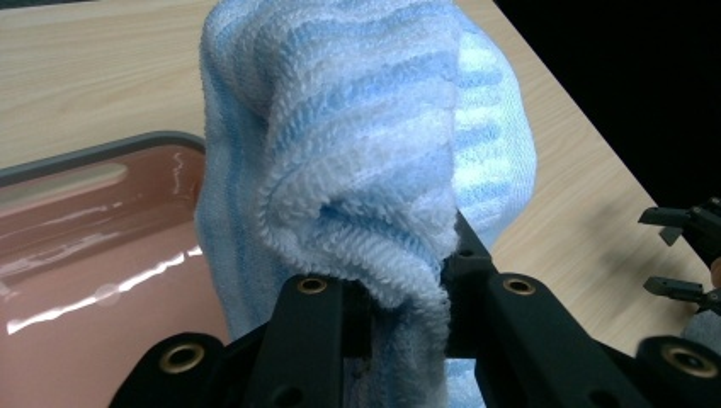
From where the camera is, is the point at (303,109) the more distant one compared to the tray seen at (94,237)?
(A) Yes
(B) No
B
quick check: the point at (189,340) or the point at (153,220) closer to cam?
(A) the point at (153,220)
(B) the point at (189,340)
B
Let me know the depth of the point at (596,136).
(A) 1.237m
(B) 0.536m
(C) 0.814m
(D) 0.353m
B
Report the depth value at the point at (46,155).
(A) 0.288m
(B) 0.939m
(C) 0.633m
(D) 0.427m
A
Tell me the distance between the camera and the point at (51,99).
(A) 0.583m
(B) 0.306m
(C) 1.111m
(D) 2.118m
B
How far back from the lens is the point at (546,283)?
(A) 0.102m
(B) 0.160m
(C) 0.251m
(D) 0.393m
D
